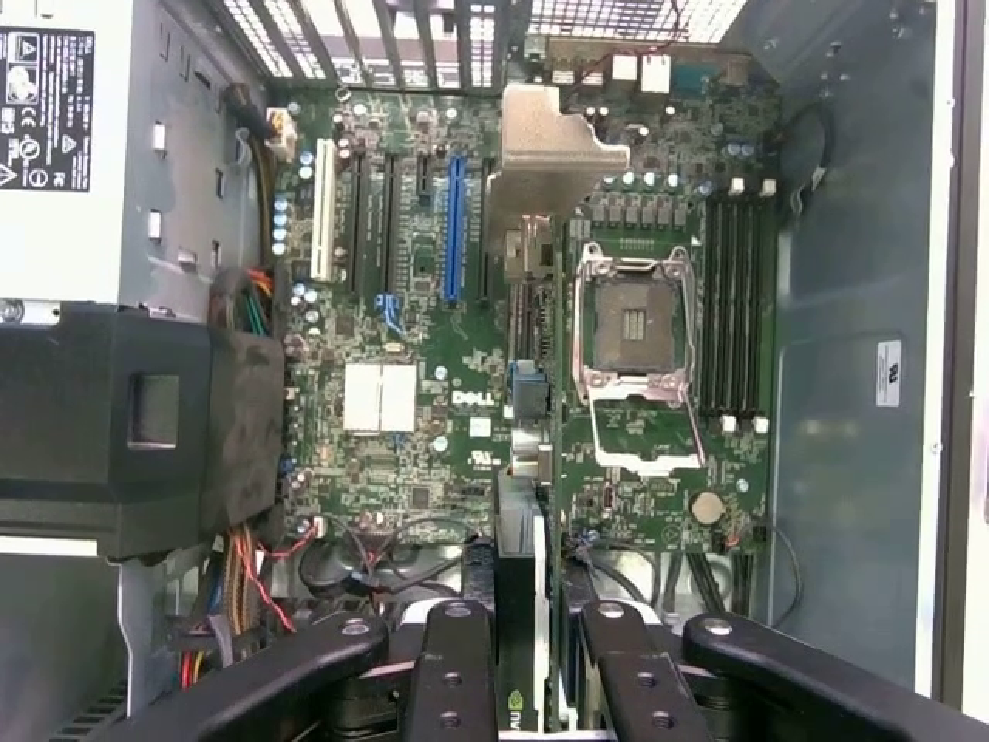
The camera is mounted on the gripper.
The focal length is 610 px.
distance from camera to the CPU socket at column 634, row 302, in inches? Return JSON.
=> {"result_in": 15.1}
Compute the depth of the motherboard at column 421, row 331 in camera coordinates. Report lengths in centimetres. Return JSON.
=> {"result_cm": 38.4}
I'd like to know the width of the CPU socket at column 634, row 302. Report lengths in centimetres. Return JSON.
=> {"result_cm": 7.8}
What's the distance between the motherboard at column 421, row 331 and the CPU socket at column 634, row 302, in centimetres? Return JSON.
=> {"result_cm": 13.6}
